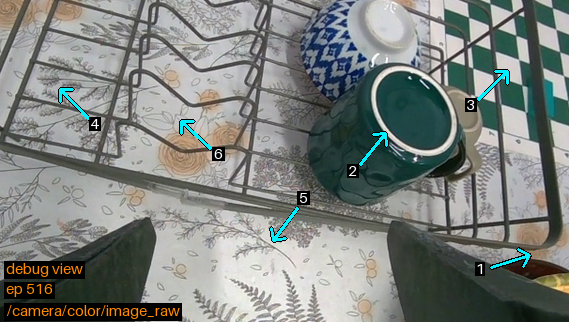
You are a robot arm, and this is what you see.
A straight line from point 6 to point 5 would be 12.6 cm long.
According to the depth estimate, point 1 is 41.6 cm from the camera.
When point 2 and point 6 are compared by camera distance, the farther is point 6.
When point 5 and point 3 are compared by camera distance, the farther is point 3.
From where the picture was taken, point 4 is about 31.4 cm away.
